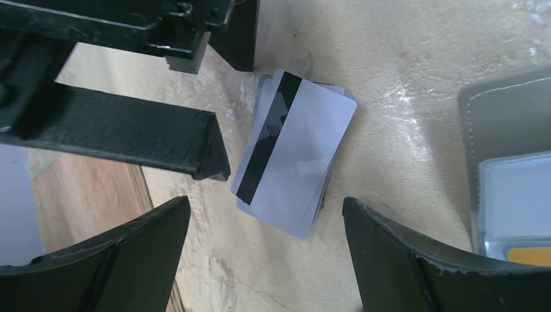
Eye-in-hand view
Operator: Give the depth of point 305,257 relative to the camera.
a. 10.1 centimeters
b. 18.4 centimeters
Robot: b.
Operator: which one is more distant point 215,168 or point 441,225
a. point 441,225
b. point 215,168
Robot: a.
Operator: How far from the camera would you say point 427,52 is?
a. 28.6 centimeters
b. 14.2 centimeters
Robot: b.
